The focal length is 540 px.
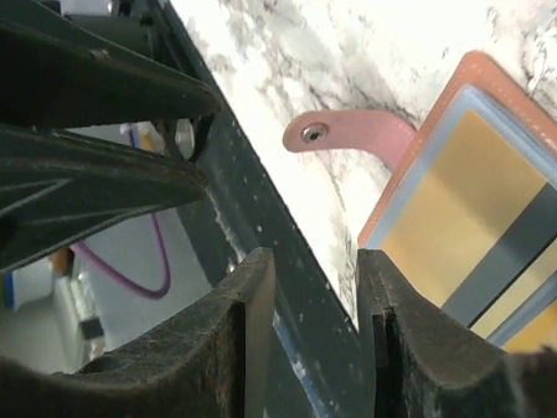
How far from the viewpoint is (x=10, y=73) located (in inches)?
6.78

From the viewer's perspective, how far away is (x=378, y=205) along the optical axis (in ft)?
0.724

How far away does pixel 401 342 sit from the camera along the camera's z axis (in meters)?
0.081

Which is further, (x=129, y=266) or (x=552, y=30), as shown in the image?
(x=129, y=266)

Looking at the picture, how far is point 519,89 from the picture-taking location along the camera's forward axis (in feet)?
0.525

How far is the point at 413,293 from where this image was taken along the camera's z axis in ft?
0.346

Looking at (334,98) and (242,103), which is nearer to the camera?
(334,98)

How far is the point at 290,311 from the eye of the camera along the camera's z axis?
0.313 metres

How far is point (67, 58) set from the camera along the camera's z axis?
164 mm

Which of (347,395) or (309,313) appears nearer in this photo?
(347,395)

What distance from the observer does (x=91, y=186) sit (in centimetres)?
16.2

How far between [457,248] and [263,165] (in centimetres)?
15.5

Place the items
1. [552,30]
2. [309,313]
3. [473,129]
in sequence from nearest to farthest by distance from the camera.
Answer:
[552,30] < [473,129] < [309,313]

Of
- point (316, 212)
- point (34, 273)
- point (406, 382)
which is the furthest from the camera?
point (34, 273)

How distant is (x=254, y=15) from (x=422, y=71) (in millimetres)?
133

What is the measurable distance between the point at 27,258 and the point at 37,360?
7.209 feet

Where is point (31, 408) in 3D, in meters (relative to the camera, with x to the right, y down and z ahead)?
(-0.017, 0.014, 0.041)

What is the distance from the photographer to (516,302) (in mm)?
164

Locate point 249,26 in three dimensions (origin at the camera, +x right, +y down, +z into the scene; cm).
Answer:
(-1.5, -10.2, 30.2)

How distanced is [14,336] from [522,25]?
92.35 inches

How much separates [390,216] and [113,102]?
0.109m

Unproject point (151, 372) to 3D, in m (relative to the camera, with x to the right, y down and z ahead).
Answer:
(-0.015, 0.020, 0.070)
